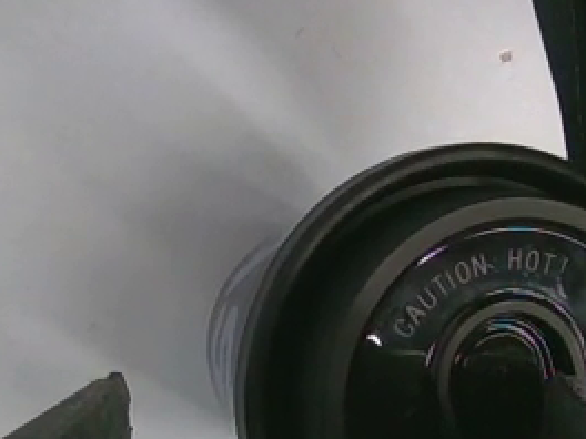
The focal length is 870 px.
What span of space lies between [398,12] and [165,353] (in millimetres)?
121

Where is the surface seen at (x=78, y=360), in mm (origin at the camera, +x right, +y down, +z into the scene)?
(-56, 37, 227)

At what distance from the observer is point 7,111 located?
22.6 cm

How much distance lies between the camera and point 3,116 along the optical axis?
22.6cm

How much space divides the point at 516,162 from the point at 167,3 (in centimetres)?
12.2

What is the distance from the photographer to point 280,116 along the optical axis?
248 mm

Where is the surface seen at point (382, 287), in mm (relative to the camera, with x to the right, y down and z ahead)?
(14, 11, 137)

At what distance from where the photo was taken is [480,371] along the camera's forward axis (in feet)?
0.466

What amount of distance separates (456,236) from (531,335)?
22 millimetres

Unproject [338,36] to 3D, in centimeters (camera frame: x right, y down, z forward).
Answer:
(1.3, -5.2, 25.5)

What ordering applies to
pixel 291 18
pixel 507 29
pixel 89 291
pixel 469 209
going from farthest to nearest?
pixel 507 29, pixel 291 18, pixel 89 291, pixel 469 209

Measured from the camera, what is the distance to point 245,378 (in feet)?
0.465

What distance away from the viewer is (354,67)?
256mm

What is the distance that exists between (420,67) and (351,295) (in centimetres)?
14.2

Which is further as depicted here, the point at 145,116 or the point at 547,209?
the point at 145,116

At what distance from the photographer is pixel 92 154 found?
232 millimetres

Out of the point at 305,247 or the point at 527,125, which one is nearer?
the point at 305,247

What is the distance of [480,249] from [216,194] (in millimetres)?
112

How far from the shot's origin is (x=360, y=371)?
13.7cm

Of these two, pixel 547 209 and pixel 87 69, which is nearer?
pixel 547 209

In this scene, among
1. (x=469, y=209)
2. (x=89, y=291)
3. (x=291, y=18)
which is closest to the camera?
(x=469, y=209)

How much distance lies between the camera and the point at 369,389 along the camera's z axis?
5.39 inches
